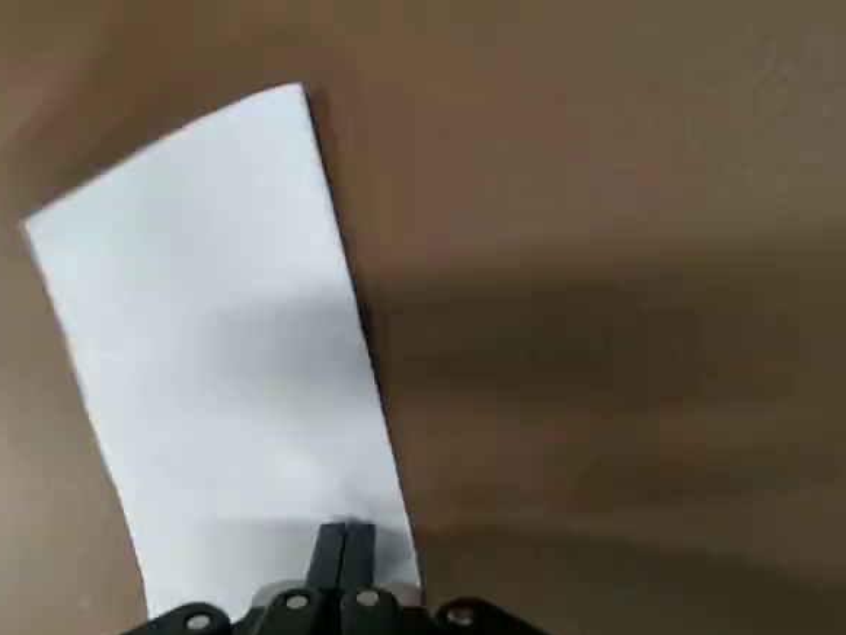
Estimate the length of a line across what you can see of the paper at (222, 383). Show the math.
Physical size ≈ 14.1 cm
Edge pixels: (159, 141), (274, 581)
Apparent size = √((274 − 159)² + (581 − 141)²) = 455 px
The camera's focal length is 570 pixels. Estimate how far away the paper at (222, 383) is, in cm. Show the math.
Distance = focal length × physical size ÷ apparent size = 570 × 14.1 ÷ 455 = 17.7 cm
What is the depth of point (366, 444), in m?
0.148
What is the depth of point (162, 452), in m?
0.200
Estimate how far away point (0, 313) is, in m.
0.262
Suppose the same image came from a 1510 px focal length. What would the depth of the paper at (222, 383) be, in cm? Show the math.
Distance = focal length × physical size ÷ apparent size = 1510 × 14.1 ÷ 455 = 46.8 cm
